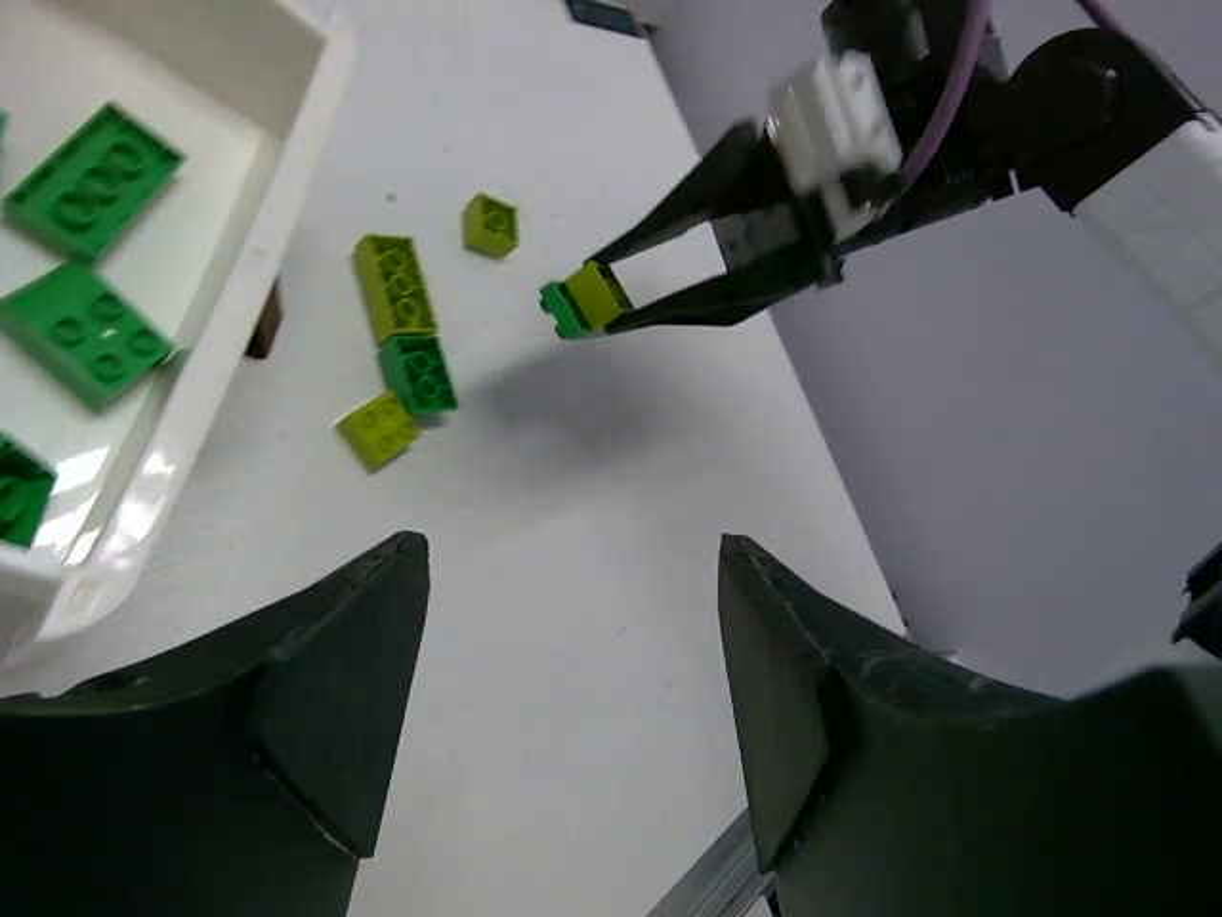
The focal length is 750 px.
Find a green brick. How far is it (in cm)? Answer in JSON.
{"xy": [413, 371], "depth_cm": 44.0}
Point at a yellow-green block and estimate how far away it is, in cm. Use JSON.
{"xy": [379, 430], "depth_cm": 41.4}
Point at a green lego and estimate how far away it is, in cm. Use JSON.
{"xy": [83, 199], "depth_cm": 27.4}
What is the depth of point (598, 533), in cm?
51.9
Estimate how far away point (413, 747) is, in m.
0.391
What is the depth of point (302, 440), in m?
0.402
